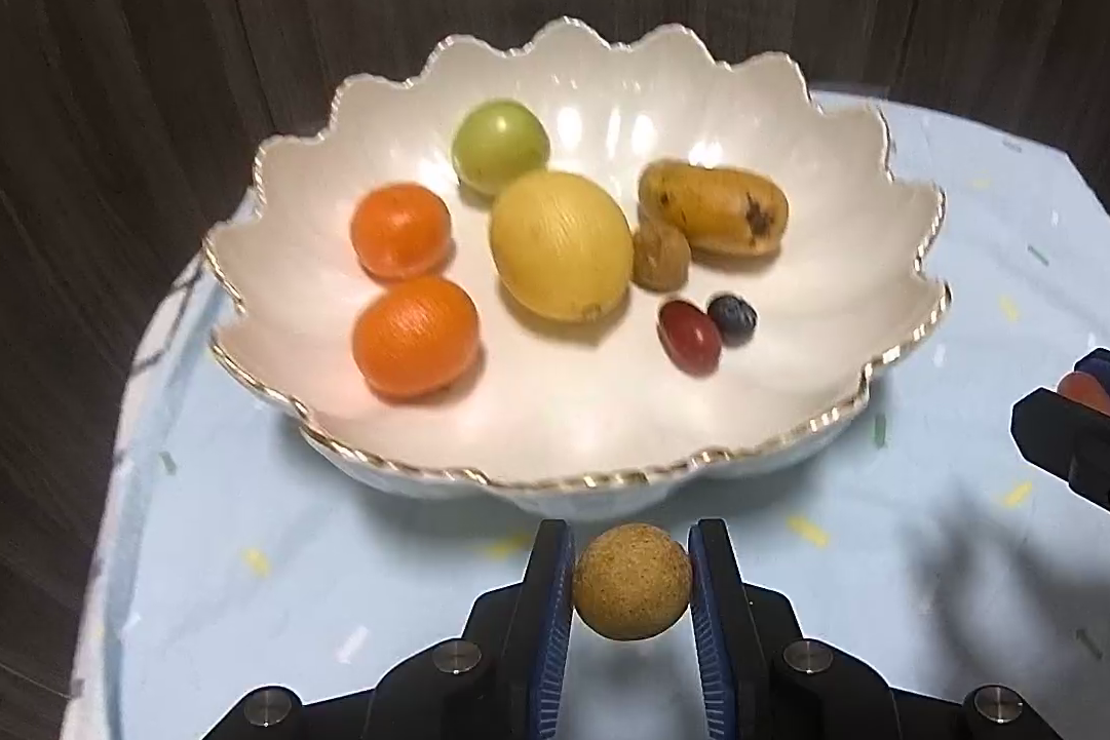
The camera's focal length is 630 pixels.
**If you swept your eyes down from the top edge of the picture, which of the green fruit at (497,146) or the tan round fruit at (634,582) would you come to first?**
The green fruit.

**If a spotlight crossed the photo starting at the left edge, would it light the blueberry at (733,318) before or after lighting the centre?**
After.

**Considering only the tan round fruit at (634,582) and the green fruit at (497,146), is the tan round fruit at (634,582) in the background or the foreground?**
The foreground.

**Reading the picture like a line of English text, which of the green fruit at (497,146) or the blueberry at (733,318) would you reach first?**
The green fruit.

